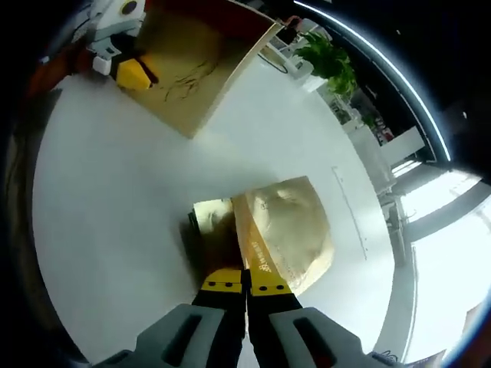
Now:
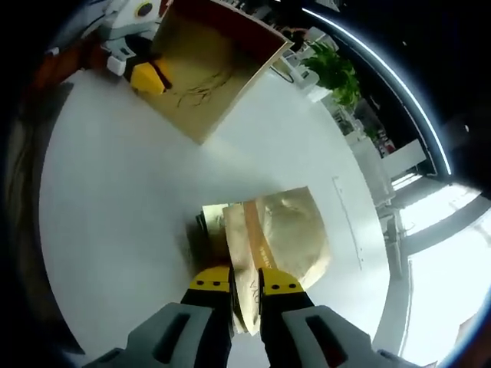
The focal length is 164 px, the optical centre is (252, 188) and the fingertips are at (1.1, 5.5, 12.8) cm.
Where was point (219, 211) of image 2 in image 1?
[212, 207]
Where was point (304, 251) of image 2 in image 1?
[304, 245]
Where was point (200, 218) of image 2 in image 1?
[192, 216]
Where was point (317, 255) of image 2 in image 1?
[319, 248]
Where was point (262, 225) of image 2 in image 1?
[256, 219]
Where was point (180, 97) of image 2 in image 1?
[167, 91]
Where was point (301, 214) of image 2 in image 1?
[299, 205]
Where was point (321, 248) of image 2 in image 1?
[323, 240]
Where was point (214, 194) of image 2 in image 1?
[207, 189]
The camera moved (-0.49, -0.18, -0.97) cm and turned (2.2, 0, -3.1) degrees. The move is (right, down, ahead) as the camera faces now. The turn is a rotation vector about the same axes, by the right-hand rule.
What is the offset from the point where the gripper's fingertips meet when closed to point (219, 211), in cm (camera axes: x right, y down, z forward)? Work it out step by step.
Match in image 1: (212, 207)
Lens distortion: small
Corrected for the turn = (212, 207) rotated by (-2.2, 0, 3.1) degrees = (211, 211)
Parallax in x = 211 - 219 = -8 px, too small to triangulate
Depth by eye ≈ 13.3 cm
Right of the camera = (x - centre x) · depth / focal length = (219 - 252) · 13.3 / 164 = -2.7 cm
Down from the camera = (y - centre y) · depth / focal length = (211 - 188) · 13.3 / 164 = 1.9 cm
Offset = (right, down, depth) - fingertips = (-2.7, 1.9, 13.3) - (1.1, 5.5, 12.8) = (-3.8, -3.6, 0.5) cm
Between the fingers? no
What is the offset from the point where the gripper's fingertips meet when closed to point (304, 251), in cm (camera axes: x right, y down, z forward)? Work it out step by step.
Match in image 1: (304, 245)
Lens distortion: small
Corrected for the turn = (304, 245) rotated by (-2.2, 0, 3.1) degrees = (301, 255)
Parallax in y = 255 - 251 = 4 px, too small to triangulate
Depth by eye ≈ 17.6 cm
Right of the camera ≈ 6.1 cm
Down from the camera ≈ 7.4 cm
Offset = (right, down, depth) - fingertips = (6.1, 7.4, 17.6) - (1.1, 5.5, 12.8) = (5.0, 1.9, 4.8) cm
Between the fingers? no
